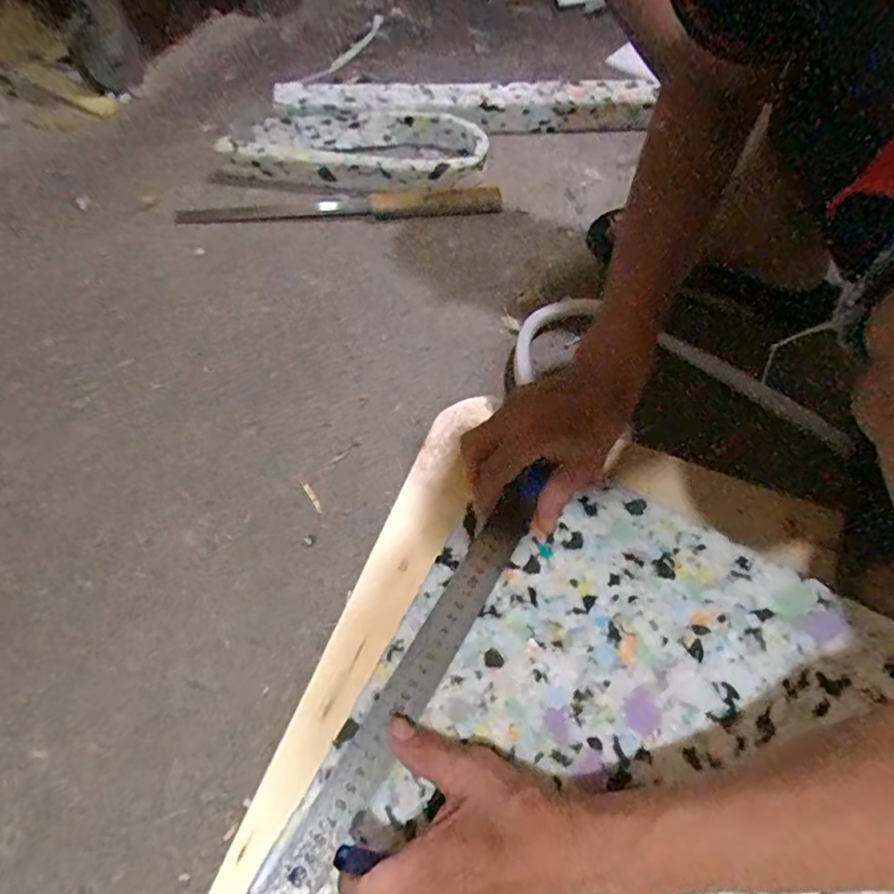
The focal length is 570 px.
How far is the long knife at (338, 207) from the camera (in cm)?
69.0
